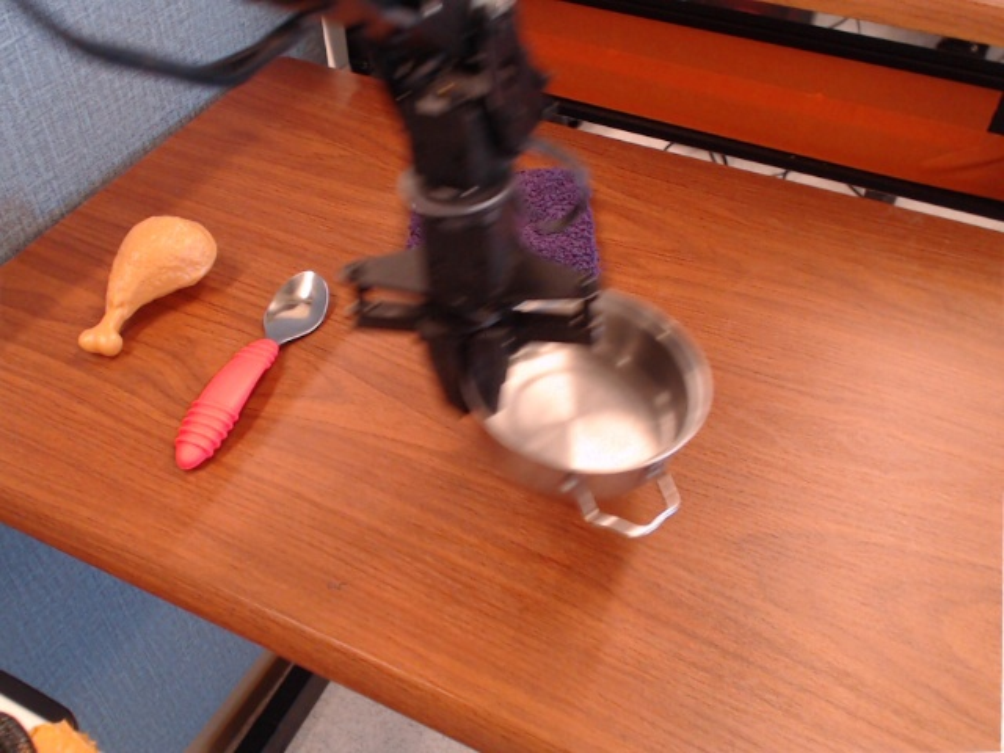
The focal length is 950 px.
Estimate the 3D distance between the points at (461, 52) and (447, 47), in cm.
0.5
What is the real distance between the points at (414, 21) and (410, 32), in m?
0.016
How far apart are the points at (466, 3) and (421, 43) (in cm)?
1.8
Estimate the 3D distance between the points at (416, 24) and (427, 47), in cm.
3.7
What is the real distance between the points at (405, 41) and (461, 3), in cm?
2.3
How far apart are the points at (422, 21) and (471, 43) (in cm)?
3.2
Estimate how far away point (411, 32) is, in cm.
26.4
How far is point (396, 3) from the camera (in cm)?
25.5
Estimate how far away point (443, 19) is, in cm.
26.2
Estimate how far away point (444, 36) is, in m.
0.266
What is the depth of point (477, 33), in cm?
28.3
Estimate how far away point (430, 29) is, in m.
0.258
